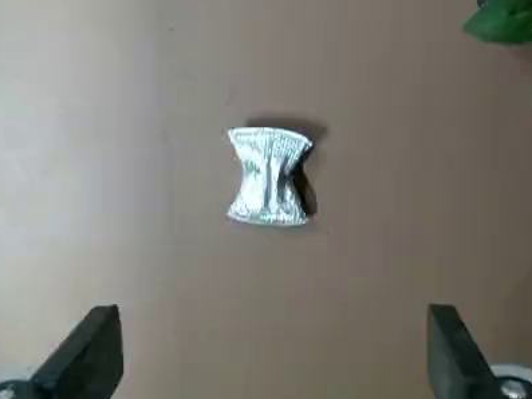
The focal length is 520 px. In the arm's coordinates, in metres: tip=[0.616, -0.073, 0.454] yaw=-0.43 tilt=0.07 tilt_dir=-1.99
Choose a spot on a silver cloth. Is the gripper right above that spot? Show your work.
Silver cloth: pixel (271, 153)
Spot straight below the gripper: (300, 106)
Offset right in the picture ≈ -0.033 m
Offset up in the picture ≈ -0.050 m
Picture right, in the arm's axes = (cos(yaw), sin(yaw)) = (cos(-0.43), sin(-0.43)) = (0.909, -0.417)
Picture up, in the arm's axes = (-sin(yaw), cos(yaw)) = (0.417, 0.909)
Move = offset right × picture right + offset up × picture up = -0.033 × (0.909, -0.417) + (-0.050) × (0.417, 0.909) = (-0.051, -0.032) m
New position = tip + move = (0.616, -0.073) + (-0.051, -0.032) = (0.565, -0.105) m
Length of the move = √((-0.051)² + (-0.032)²) = 0.060 m
Lined up (within 0.02 m)? 0.060 ≥ 0.02, so no
